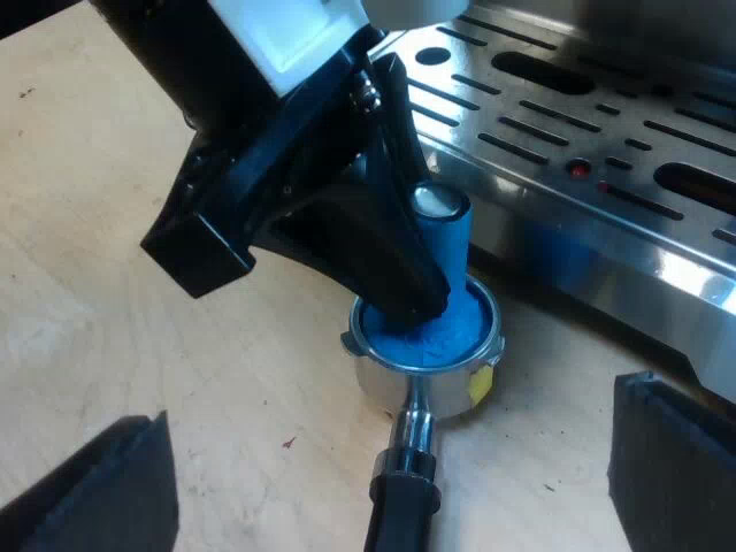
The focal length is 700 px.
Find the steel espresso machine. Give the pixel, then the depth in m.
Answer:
(575, 138), 0.312 m

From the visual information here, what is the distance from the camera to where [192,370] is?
0.323 metres

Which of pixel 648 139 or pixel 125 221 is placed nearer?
pixel 648 139

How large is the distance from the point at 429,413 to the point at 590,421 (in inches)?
2.56

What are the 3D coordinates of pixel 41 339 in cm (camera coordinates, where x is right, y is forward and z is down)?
(-16.5, 34.7, 2.5)

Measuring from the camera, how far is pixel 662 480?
95 mm

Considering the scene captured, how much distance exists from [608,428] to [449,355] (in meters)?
0.073

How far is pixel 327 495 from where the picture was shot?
10.75 inches

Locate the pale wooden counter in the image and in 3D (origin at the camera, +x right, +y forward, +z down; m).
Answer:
(115, 309), at (-0.132, 0.355, 0.011)

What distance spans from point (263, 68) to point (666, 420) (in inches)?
5.50

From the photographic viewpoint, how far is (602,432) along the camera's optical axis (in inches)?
10.86

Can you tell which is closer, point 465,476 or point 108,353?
point 465,476

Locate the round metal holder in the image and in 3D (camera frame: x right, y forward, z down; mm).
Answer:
[385,385], at (3, 269, 37)

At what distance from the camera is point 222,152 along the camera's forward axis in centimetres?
19.3

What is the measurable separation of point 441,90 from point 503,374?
0.145 meters

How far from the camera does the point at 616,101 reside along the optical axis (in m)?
0.326

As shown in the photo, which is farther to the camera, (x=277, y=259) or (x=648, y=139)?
(x=277, y=259)

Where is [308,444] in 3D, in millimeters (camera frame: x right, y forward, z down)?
(-29, 289, 64)

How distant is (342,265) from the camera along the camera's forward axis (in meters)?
0.229

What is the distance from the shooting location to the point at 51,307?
1.187 feet
